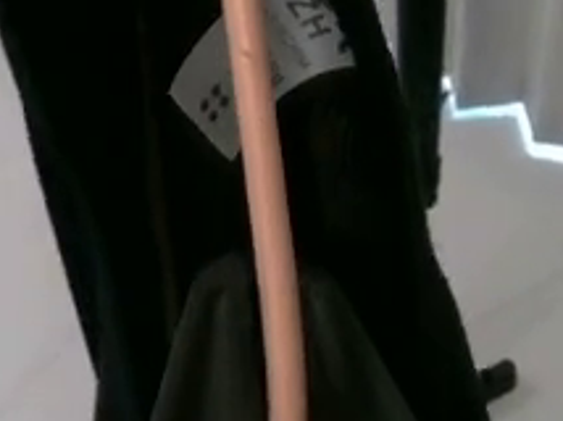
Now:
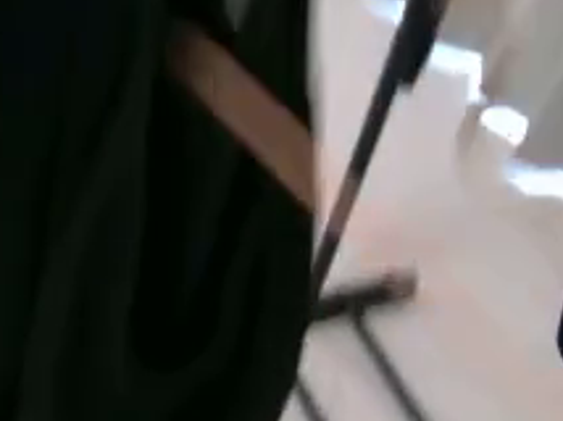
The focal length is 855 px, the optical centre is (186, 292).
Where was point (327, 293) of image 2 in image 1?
hidden
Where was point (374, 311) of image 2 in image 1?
[488, 406]
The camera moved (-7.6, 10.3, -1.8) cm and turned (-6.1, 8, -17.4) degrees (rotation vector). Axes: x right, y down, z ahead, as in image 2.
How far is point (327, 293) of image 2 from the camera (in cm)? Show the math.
Same point in image 1: hidden, so can't triangulate
Estimated depth ≈ 131.2 cm
